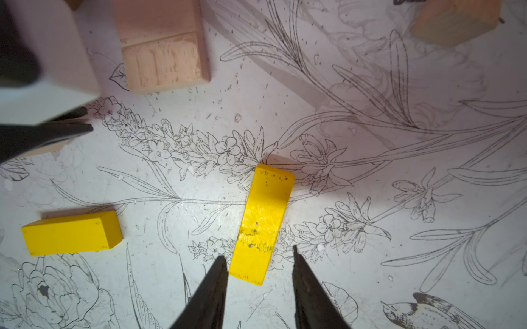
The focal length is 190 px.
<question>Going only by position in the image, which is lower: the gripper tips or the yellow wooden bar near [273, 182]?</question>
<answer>the gripper tips</answer>
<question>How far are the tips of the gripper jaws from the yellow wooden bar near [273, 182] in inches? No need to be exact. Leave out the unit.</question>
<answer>2</answer>
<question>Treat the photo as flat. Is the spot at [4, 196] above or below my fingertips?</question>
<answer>above</answer>
